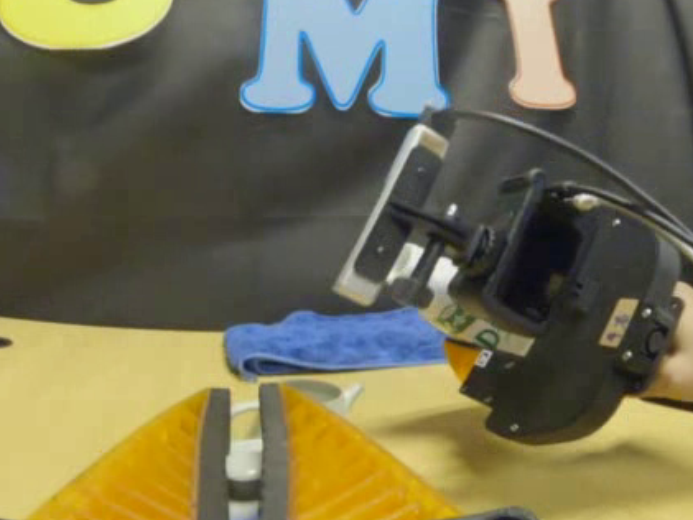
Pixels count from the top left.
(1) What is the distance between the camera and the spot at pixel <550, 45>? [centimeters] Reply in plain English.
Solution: 91.8 cm from the camera.
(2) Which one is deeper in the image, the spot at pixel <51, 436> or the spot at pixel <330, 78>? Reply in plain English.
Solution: The spot at pixel <330, 78> is further.
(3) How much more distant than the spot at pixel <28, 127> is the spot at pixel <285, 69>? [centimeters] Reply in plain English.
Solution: I'd say 10.7 cm.
